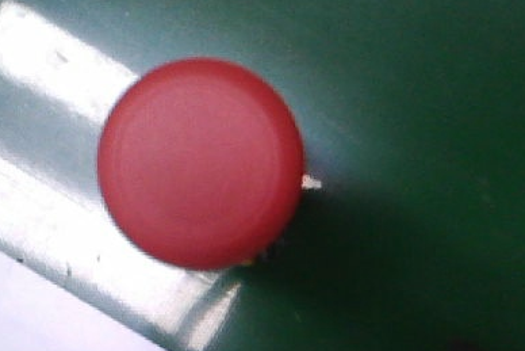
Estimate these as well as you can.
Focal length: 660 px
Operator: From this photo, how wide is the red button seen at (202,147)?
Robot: 3.3 centimeters
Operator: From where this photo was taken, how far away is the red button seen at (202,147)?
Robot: 10.1 centimeters
